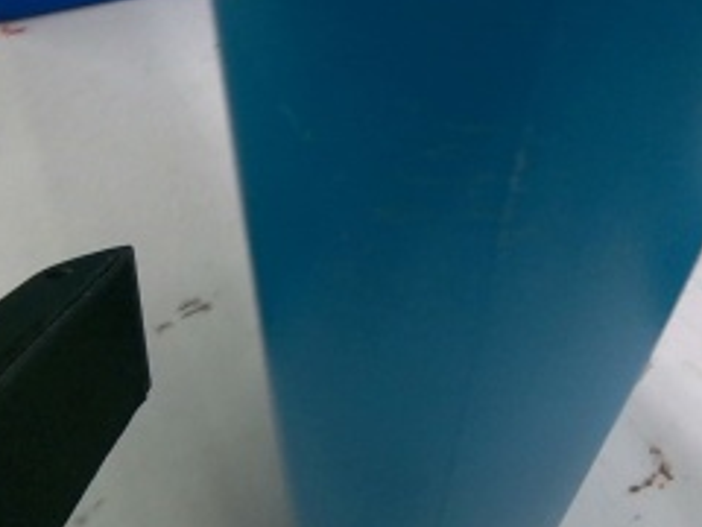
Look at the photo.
viewer distance to the spot at pixel (x=153, y=493):
0.153 m
nearest pick (the spot at pixel (x=361, y=399), the spot at pixel (x=206, y=273)):
the spot at pixel (x=361, y=399)
line length the spot at pixel (x=206, y=273) to the spot at pixel (x=153, y=493):
0.066 m
camera-to-spot at pixel (x=45, y=505) distance:
0.071 m
the spot at pixel (x=361, y=464) depth (from camera):
0.073 m
